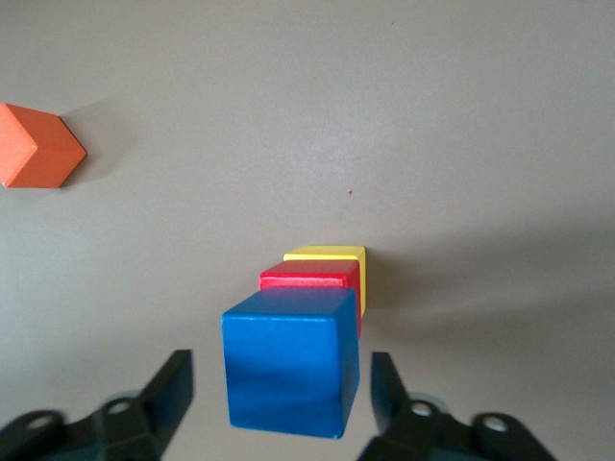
[request] I need to point straight at the red block seen at column 295, row 273. How much left/right, how much up/down? Use a full sentence.
[reply] Getting the TCP in line with the red block seen at column 295, row 273 takes 0.4 cm to the right and 3.4 cm up.
[request] I need to point straight at the blue block seen at column 289, row 338. How much left/right, how much up/down? Use a full sentence.
[reply] Getting the TCP in line with the blue block seen at column 289, row 338 takes 0.3 cm to the right and 2.2 cm up.
[request] I need to point straight at the yellow block seen at column 319, row 252. How much left/right, how much up/down? Use a full sentence.
[reply] Getting the TCP in line with the yellow block seen at column 319, row 252 takes 1.8 cm to the right and 3.4 cm up.
[request] What is the projected distance from the fingertips to the yellow block seen at column 319, row 252 along the approach direction? Use a full sentence.
[reply] Along the tool axis, the yellow block seen at column 319, row 252 sits beyond the tool tip by 10.3 cm.
